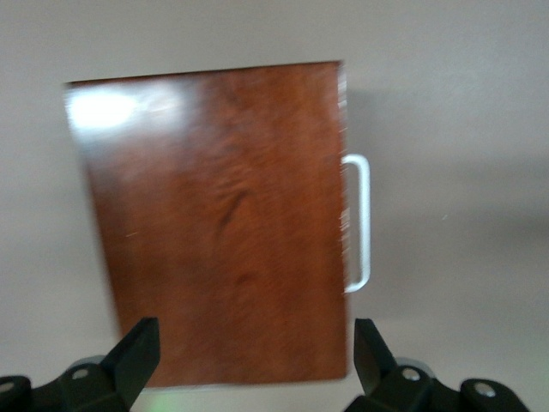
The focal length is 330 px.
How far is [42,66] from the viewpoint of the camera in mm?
500

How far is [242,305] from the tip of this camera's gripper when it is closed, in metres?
0.20

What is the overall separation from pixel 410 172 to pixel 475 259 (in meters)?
0.20

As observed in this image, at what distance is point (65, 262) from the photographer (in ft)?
1.89

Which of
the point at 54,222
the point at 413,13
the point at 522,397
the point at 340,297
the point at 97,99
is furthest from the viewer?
the point at 522,397

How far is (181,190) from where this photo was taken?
1.080 feet

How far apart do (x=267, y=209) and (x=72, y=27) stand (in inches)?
16.76

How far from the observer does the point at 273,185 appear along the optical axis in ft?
1.07

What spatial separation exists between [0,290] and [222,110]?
1.887 feet

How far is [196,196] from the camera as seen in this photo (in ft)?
1.08

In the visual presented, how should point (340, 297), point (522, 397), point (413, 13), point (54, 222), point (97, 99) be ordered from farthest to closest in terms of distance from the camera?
point (522, 397), point (54, 222), point (413, 13), point (340, 297), point (97, 99)

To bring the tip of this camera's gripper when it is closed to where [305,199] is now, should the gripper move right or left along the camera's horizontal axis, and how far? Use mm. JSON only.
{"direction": "right", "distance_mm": 39}

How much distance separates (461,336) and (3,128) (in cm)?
85.2

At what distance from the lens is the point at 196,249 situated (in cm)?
34.3

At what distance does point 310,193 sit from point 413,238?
31.0 cm

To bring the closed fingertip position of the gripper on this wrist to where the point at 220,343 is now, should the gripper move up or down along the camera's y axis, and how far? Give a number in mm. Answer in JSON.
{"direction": "down", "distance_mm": 87}

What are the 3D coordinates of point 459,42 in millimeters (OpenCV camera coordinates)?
(269, -246, 486)

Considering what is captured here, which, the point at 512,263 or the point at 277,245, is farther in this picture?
the point at 512,263

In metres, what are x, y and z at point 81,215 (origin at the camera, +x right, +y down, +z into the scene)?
(-0.330, 0.010, 0.556)

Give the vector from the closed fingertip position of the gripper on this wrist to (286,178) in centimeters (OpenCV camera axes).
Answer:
(2.0, -9.3, 16.0)

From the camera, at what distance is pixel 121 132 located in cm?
31.7

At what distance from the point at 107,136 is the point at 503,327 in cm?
69.6

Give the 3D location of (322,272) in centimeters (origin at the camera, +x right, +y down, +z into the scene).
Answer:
(4.8, 6.6, 34.7)

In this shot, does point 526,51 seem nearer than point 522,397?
Yes

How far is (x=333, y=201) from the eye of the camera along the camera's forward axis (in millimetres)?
329

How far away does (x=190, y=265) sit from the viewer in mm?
348

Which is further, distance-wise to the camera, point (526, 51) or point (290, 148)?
point (526, 51)
